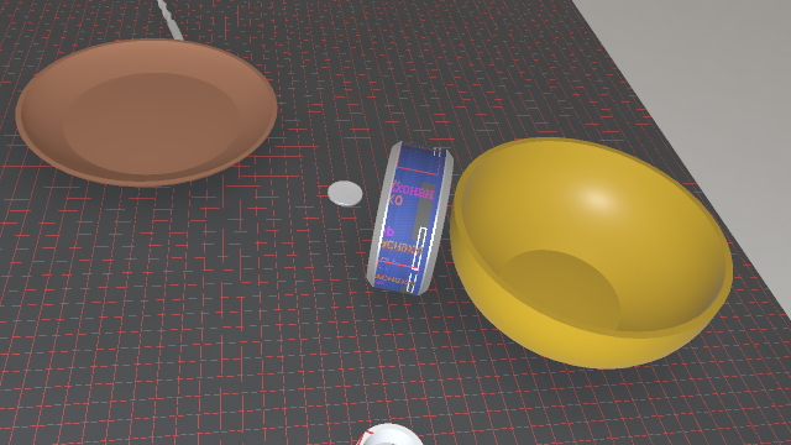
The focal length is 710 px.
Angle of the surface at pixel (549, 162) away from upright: 8°
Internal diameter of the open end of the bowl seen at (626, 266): 146 mm
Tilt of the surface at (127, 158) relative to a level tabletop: 0°
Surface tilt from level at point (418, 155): 9°
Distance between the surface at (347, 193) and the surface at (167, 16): 255 mm
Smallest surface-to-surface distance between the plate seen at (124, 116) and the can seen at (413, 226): 95 mm
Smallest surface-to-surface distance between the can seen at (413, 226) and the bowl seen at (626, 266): 4 mm
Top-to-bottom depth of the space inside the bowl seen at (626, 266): 62 mm
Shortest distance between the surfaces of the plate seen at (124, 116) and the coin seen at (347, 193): 54 mm
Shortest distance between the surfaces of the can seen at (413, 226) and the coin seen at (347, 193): 31 mm
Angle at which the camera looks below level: 44°
